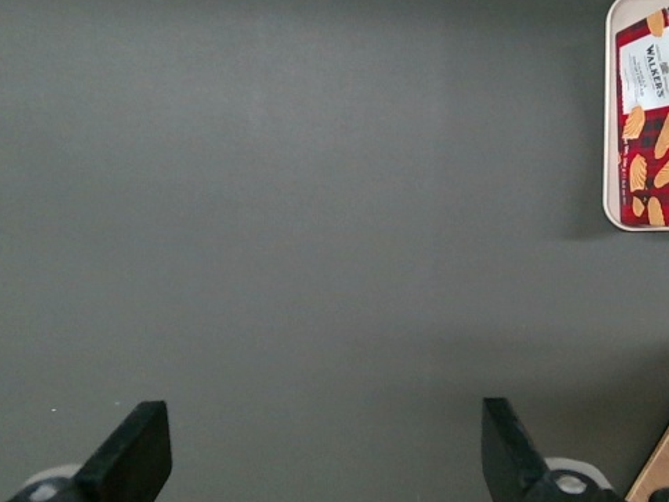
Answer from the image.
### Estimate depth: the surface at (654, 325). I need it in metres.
The depth is 0.610 metres.

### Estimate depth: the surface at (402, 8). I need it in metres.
The depth is 0.593 metres.

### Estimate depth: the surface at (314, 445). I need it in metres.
The depth is 0.669 metres.

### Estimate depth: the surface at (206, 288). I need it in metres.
The depth is 0.657 metres.

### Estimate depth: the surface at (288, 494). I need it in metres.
The depth is 0.681 metres.

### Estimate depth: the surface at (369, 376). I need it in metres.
The depth is 0.651 metres.

